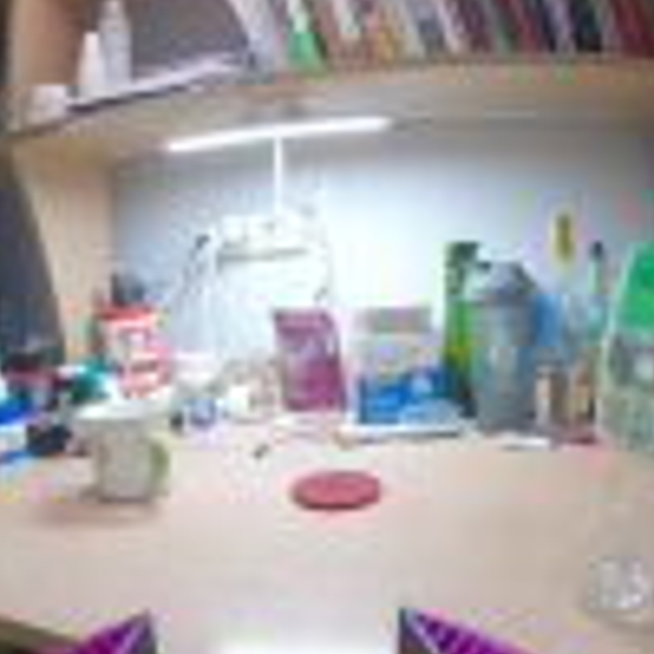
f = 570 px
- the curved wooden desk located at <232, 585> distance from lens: 38.0cm
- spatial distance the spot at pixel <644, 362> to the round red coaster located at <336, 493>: 33.7cm
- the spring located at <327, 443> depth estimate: not found
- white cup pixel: <134, 454>
